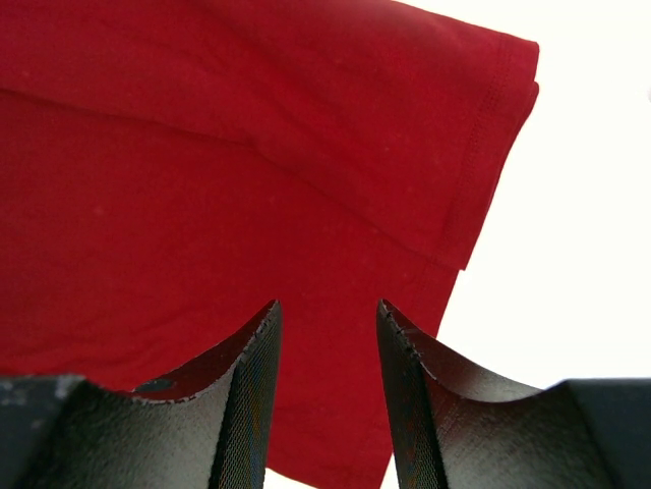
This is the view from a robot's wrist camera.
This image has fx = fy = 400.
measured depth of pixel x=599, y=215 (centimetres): 27.2
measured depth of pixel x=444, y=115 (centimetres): 25.4
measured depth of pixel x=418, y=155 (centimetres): 26.2
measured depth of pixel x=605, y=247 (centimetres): 27.7
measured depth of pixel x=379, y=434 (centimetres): 30.9
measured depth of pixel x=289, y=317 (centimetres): 29.1
